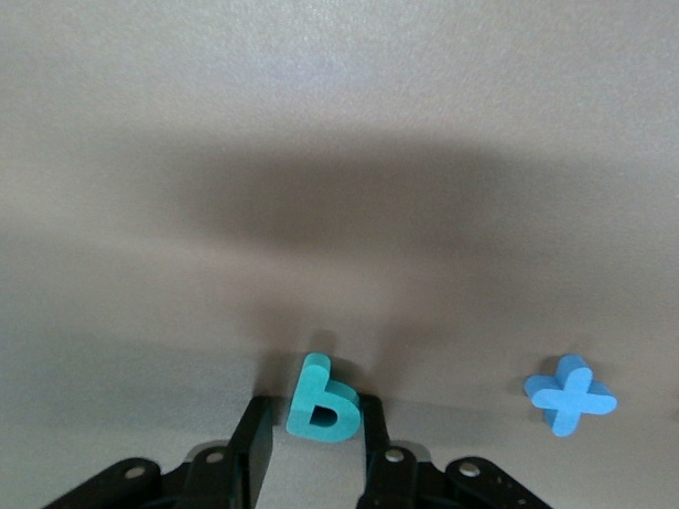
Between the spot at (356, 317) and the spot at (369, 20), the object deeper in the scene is the spot at (356, 317).
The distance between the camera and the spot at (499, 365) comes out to 0.147 m.
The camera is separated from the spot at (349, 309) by 0.140 m.
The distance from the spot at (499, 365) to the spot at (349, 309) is 0.057 m.
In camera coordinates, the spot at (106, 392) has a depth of 0.153 m.
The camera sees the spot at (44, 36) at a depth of 0.111 m.
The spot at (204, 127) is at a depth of 0.119 m.
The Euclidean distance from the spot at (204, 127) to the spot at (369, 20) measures 0.053 m.
